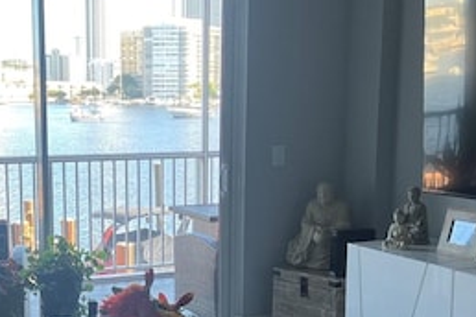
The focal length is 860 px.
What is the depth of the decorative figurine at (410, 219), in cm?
421.9
